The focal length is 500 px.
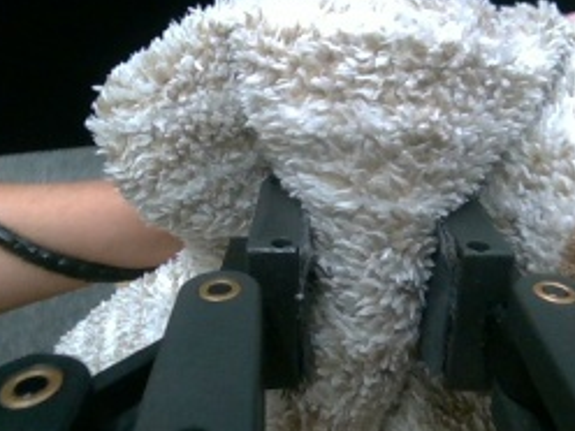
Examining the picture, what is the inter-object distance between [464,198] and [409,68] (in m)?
0.03

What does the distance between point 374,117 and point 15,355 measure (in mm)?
1177

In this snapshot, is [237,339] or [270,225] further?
[270,225]

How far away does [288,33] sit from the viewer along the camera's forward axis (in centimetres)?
8.4

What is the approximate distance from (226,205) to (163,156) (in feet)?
0.05

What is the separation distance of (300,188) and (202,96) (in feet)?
0.08

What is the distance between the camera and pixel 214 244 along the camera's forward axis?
106mm

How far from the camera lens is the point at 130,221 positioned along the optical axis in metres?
0.29

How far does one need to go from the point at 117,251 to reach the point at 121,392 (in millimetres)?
243

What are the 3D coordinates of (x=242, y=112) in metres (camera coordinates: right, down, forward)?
(-0.008, -0.019, 0.092)

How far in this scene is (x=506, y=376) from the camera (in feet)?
0.23

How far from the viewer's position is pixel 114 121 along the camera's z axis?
0.10 metres

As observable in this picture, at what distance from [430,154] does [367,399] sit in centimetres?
4.6

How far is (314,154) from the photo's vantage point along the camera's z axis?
0.09m

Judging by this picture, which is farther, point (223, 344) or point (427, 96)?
point (427, 96)

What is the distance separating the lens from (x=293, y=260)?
0.08 m

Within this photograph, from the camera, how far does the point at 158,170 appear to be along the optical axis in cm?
9.6

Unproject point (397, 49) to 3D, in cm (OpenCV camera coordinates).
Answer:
(1.8, -2.7, 8.0)

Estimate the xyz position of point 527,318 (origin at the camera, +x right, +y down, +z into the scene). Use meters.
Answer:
(0.031, 0.013, 0.064)

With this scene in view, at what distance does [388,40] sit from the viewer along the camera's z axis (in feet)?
0.26
